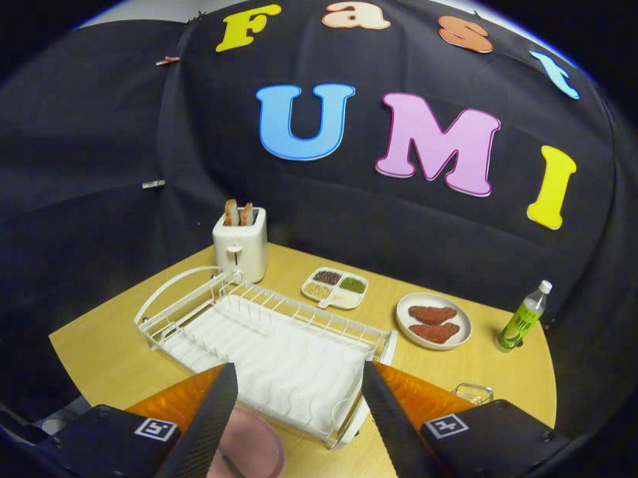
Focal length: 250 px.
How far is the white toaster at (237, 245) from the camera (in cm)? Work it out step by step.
True size ≈ 12.3 cm
Endpoints: (213, 246), (265, 244)
Size in pixels = √((265 - 213)² + (246 - 244)²) = 52 px
Distance = focal length · true size / size in pixels = 250 · 12.3 / 52 = 59.1 cm
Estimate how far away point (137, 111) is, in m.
0.611
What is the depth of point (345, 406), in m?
0.332
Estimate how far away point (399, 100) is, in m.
0.535
